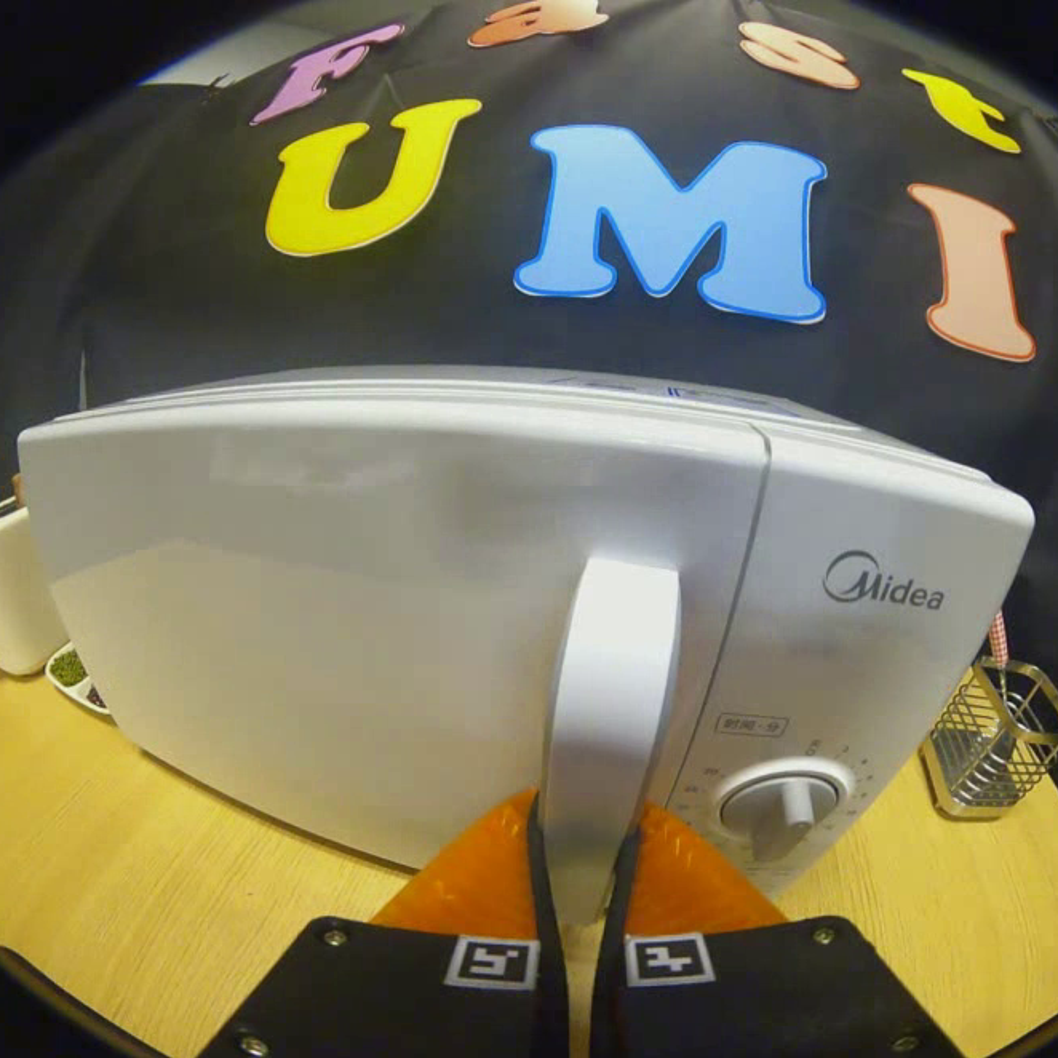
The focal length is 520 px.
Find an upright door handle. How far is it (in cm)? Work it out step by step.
Location: (612, 704)
Edge pixels: (551, 732), (654, 755)
Size in pixels = sqrt((654 - 551)**2 + (755 - 732)**2) = 106 px
Real size ~ 2.0 cm
Distance from the camera = focal length * real size / size in pixels = 520 * 2.0 / 106 = 9.8 cm
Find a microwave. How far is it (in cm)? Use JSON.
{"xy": [441, 624], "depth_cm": 12.2}
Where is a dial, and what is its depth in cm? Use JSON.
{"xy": [779, 799], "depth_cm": 13.0}
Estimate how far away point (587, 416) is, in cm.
9.7
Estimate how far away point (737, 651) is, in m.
0.11
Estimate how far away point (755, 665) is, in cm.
11.6
